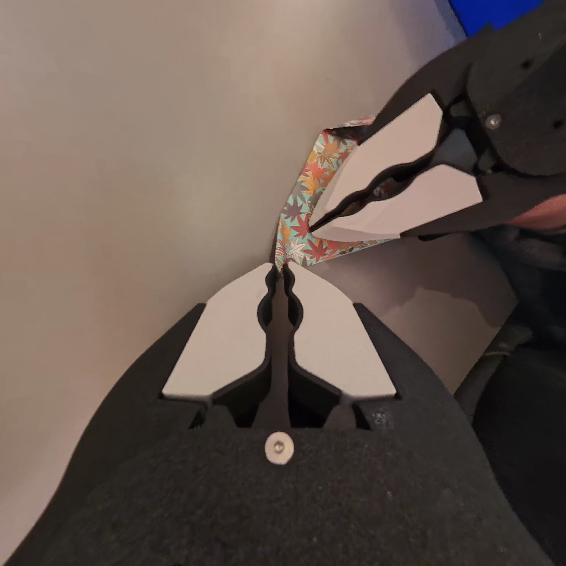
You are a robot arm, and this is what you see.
Where along the depth axis is the point at [345, 286], counting from the camera, in millimeters? Return JSON.
Answer:
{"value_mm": 176}
Where along the depth axis is the point at [233, 245], counting from the camera, in millimeters? Return JSON.
Answer:
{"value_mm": 151}
Where along the depth axis is the point at [519, 88], counting from the camera, in millimeters? Return JSON.
Answer:
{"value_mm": 108}
Where along the depth axis is the point at [192, 286], counting from the camera, in millimeters? Return JSON.
Answer:
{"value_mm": 139}
